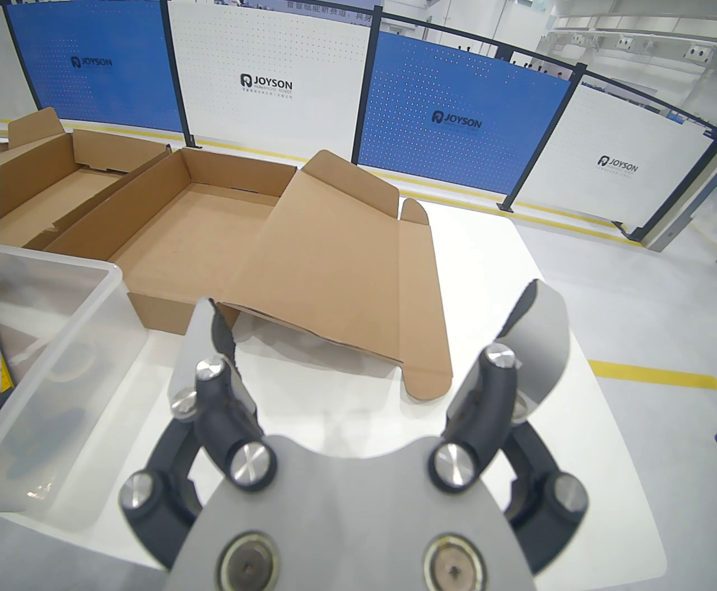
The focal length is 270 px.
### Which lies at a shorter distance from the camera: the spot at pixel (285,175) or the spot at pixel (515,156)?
The spot at pixel (285,175).

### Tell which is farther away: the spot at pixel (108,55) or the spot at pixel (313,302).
The spot at pixel (108,55).

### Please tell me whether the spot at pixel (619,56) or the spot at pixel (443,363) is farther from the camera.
The spot at pixel (619,56).

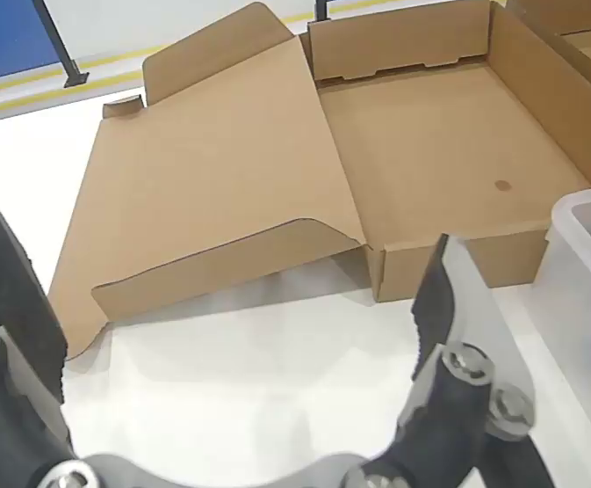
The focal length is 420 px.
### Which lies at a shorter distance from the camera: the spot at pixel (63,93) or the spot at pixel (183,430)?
The spot at pixel (183,430).

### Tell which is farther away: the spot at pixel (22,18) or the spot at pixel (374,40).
The spot at pixel (22,18).

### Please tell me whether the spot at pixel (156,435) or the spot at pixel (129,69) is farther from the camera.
The spot at pixel (129,69).

